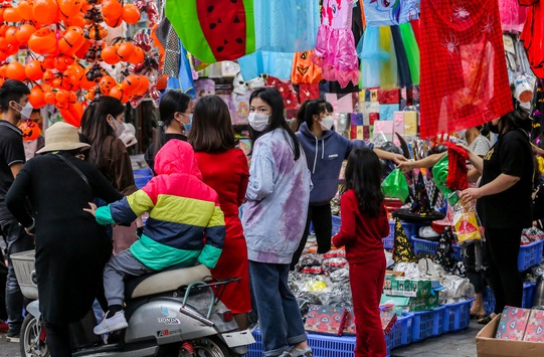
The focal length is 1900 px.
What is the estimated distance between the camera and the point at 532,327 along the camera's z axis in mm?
13838

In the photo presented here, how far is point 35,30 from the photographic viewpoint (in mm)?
20519

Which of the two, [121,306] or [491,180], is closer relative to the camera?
[121,306]

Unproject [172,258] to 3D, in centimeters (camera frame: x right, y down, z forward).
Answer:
(-64, 52, 1224)

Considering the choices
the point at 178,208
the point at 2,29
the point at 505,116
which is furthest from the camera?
the point at 2,29

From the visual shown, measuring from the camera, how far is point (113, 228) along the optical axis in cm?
1537

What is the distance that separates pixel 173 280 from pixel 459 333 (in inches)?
201

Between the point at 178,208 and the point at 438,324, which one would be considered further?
the point at 438,324

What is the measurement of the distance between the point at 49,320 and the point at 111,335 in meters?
0.60

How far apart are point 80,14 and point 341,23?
15.0 feet

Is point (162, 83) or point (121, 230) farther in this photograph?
point (162, 83)

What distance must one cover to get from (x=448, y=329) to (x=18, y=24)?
733 centimetres

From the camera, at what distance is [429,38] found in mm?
13472

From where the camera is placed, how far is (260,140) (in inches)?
555

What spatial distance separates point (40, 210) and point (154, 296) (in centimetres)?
93

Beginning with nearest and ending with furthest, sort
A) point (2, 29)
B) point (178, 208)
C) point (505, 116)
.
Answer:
point (178, 208), point (505, 116), point (2, 29)

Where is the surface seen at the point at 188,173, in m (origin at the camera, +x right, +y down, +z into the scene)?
(-0.55, -0.03, 12.48)

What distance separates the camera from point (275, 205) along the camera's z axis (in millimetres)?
14070

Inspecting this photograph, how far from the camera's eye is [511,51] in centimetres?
2047

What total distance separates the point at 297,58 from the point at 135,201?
363 inches

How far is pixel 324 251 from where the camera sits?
16.8 m

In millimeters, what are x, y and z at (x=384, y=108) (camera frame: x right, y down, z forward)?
(1377, -861, 23200)

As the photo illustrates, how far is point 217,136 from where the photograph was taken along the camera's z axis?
44.3 feet
